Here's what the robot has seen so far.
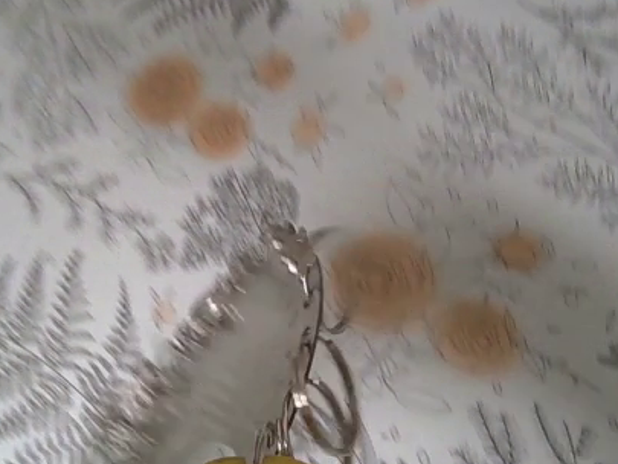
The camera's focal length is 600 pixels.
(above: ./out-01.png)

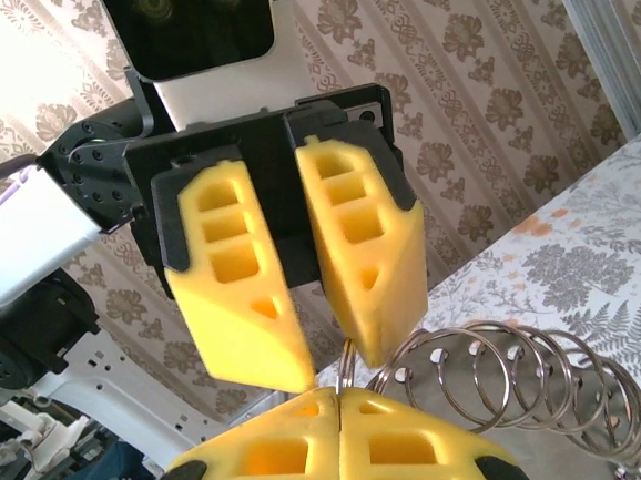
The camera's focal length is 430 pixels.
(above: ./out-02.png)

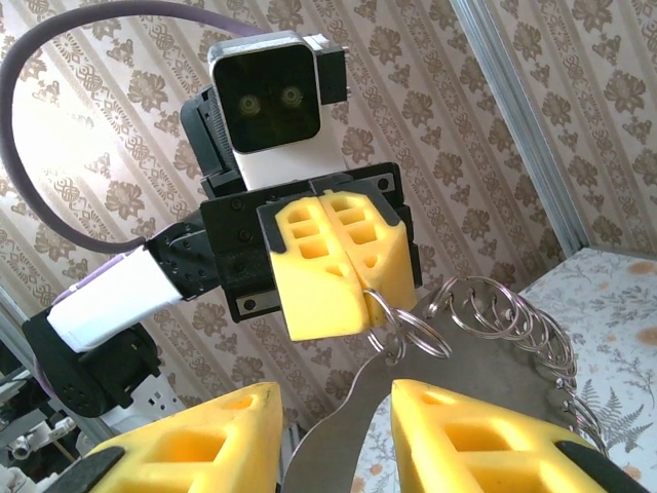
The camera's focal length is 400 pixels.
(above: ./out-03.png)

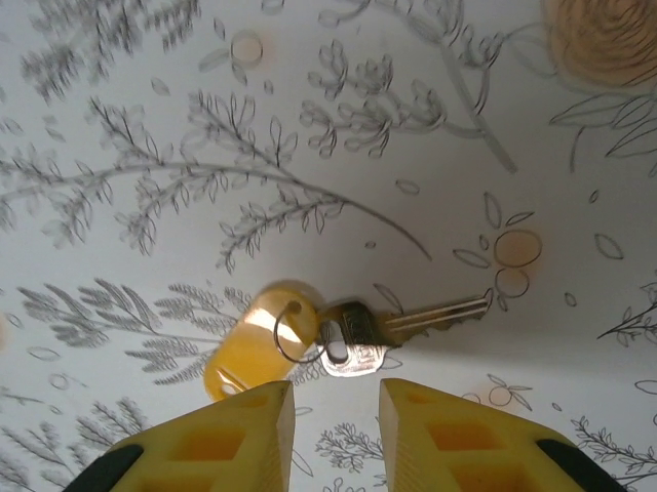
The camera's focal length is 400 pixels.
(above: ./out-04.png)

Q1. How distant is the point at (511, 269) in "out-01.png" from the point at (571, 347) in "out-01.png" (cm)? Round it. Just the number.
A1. 3

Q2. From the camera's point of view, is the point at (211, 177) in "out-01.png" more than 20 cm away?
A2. yes

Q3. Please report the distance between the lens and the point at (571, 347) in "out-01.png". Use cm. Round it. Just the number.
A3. 22

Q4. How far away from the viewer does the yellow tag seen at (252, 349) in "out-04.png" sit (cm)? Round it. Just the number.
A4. 13

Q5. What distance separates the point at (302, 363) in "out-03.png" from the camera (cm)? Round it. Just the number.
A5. 83

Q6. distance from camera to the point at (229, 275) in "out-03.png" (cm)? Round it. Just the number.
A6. 20

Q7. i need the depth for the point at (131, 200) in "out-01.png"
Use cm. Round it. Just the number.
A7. 28

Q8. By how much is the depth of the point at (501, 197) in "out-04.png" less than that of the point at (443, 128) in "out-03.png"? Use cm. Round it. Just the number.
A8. 70

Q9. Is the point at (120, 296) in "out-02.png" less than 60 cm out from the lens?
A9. no

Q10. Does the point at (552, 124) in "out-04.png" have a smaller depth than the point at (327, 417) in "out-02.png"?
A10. no

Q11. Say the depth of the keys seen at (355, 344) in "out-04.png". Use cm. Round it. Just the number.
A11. 12

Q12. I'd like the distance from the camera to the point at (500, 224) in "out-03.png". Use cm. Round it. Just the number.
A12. 87

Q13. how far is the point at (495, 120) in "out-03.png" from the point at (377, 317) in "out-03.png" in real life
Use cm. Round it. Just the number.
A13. 83

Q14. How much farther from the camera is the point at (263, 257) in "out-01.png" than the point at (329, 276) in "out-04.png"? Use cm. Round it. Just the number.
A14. 14

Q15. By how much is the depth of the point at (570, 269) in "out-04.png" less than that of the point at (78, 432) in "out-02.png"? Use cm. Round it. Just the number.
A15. 113

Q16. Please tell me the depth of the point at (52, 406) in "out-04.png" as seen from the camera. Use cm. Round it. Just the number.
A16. 14

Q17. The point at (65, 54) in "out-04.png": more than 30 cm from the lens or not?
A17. no

